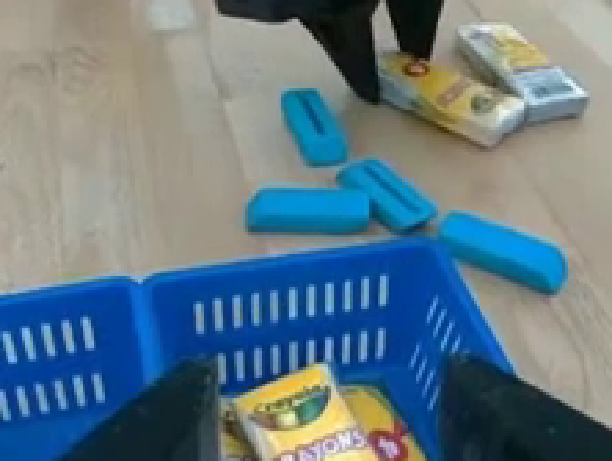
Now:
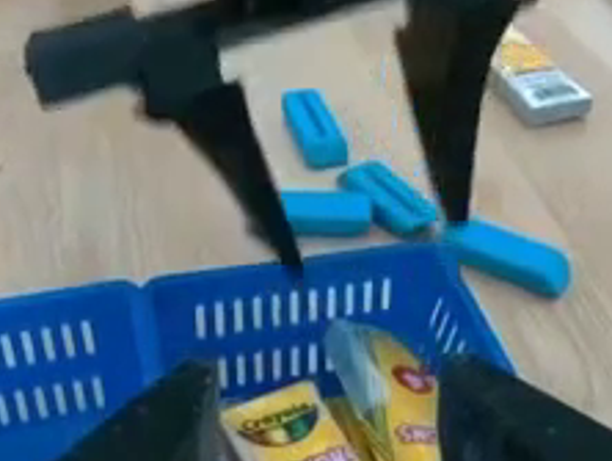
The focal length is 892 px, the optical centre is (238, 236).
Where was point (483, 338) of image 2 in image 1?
[480, 335]
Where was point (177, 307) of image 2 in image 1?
[177, 303]
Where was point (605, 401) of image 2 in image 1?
[602, 397]
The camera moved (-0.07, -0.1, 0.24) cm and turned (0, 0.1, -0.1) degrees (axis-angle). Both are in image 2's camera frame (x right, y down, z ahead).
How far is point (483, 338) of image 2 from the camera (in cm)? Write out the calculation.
Match in image 1: (480, 335)
Lens distortion: small
Without the rotation = (480, 335) rotated by (0, -0.1, 0.1) degrees = (478, 335)
Shift in x = 478 - 483 = -5 px, too small to triangulate
Depth: about 29.4 cm
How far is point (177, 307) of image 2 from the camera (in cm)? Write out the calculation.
Match in image 1: (177, 303)
Lens distortion: small
Without the rotation = (177, 303) rotated by (0, -0.1, 0.1) degrees = (175, 303)
Shift in y = 303 - 307 = -4 px, too small to triangulate
Depth: about 32.2 cm
